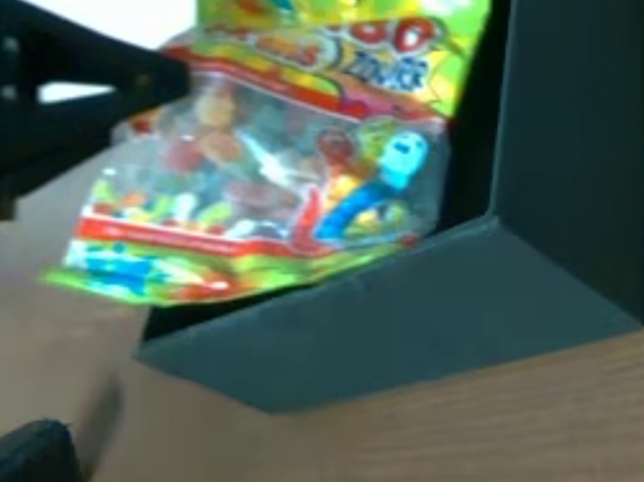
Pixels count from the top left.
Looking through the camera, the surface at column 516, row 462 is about 280 millimeters away.
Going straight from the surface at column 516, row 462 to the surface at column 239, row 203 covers 135 millimeters.
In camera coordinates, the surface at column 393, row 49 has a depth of 345 millimeters.
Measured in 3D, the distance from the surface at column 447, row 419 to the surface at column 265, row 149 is 124 millimeters.
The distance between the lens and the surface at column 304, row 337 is 308 millimeters.
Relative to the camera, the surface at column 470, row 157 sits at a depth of 370 millimeters.
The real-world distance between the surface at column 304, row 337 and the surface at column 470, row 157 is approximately 119 millimeters.
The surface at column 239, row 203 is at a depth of 315 millimeters.
